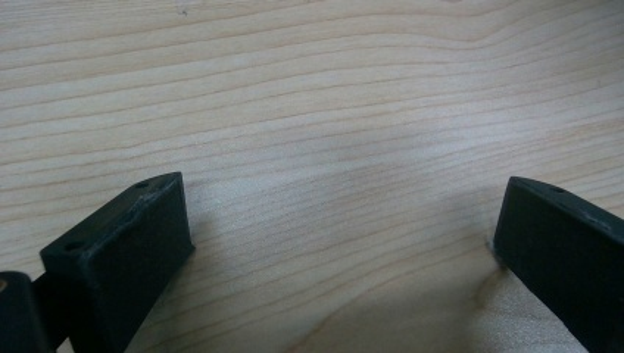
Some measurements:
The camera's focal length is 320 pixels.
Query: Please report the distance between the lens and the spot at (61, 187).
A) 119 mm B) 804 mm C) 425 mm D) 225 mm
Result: A)
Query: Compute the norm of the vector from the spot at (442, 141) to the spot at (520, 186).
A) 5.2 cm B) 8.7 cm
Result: A)
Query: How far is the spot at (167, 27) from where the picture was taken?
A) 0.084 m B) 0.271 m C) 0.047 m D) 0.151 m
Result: D)
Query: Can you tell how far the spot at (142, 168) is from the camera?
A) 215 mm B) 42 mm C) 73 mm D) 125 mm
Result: D)
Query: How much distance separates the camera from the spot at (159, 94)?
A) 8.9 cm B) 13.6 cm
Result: B)
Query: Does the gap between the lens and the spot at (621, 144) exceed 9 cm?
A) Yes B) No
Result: A)
